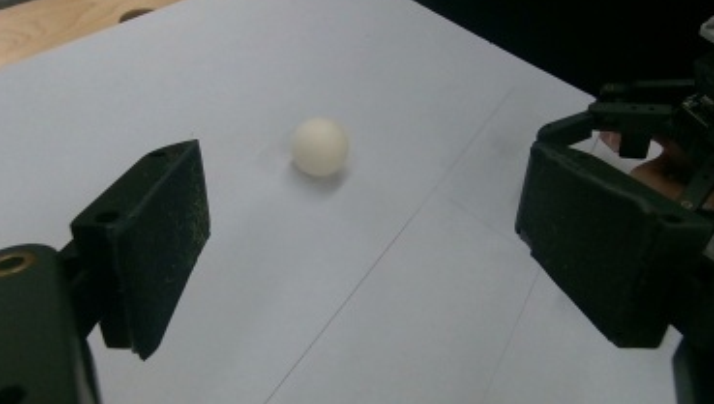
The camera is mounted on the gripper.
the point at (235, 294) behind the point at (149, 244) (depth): 157 millimeters.
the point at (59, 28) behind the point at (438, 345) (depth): 122 millimeters.
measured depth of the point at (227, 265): 242 millimeters.
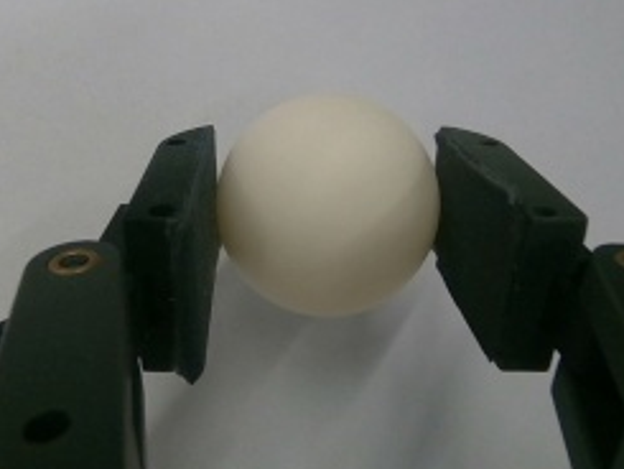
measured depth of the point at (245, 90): 144 millimeters.
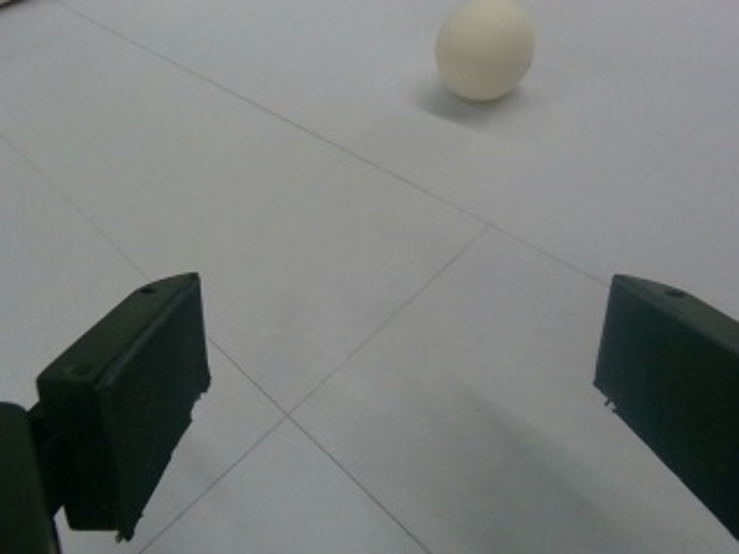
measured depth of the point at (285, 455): 126 millimeters.
